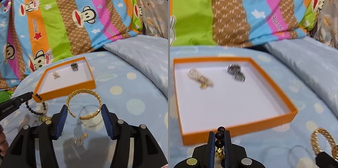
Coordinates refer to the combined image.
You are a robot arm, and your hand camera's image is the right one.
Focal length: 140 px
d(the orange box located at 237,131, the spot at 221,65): 202 mm
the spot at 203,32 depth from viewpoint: 424 mm
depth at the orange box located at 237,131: 187 mm
